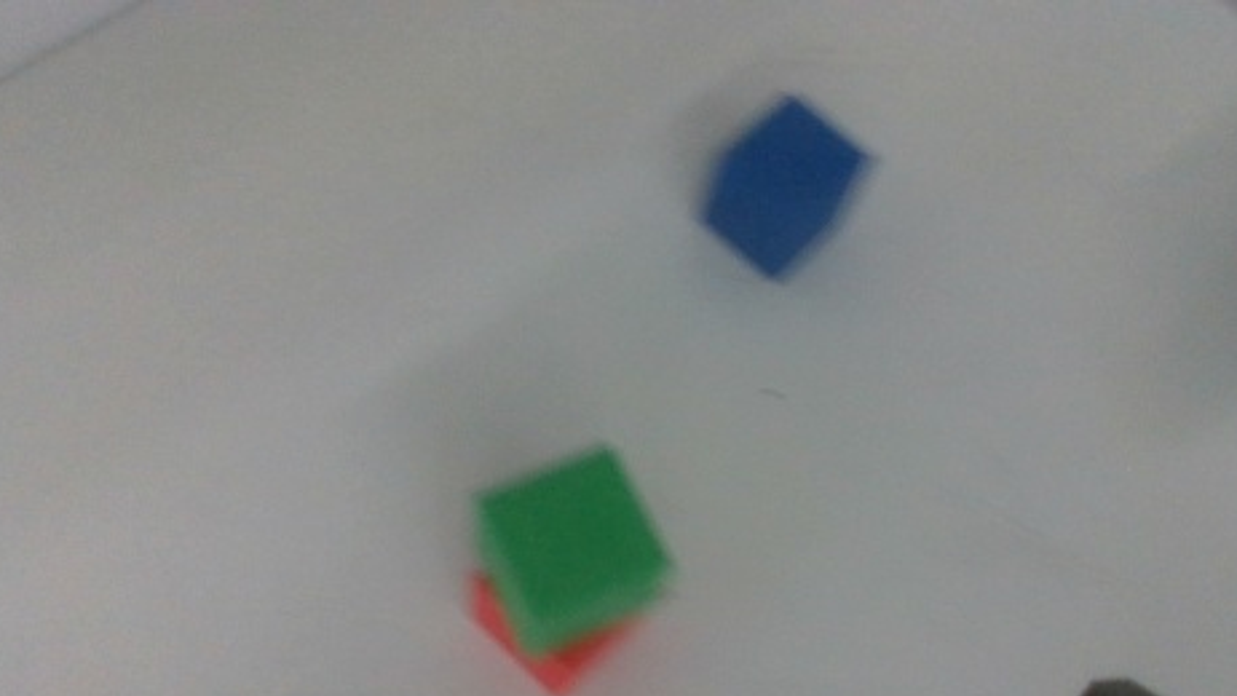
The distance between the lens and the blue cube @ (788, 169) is 537 millimetres.
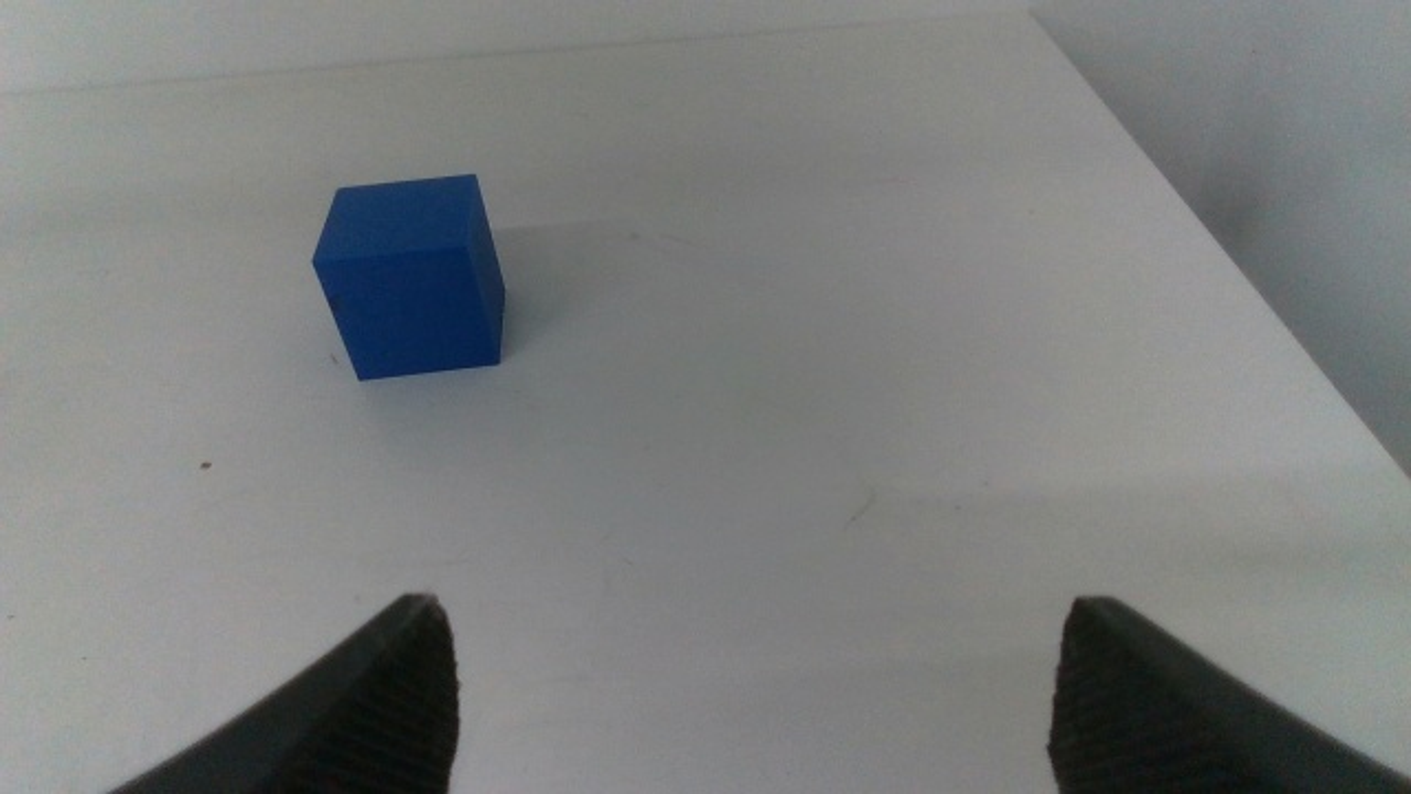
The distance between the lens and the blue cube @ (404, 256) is 336 millimetres.
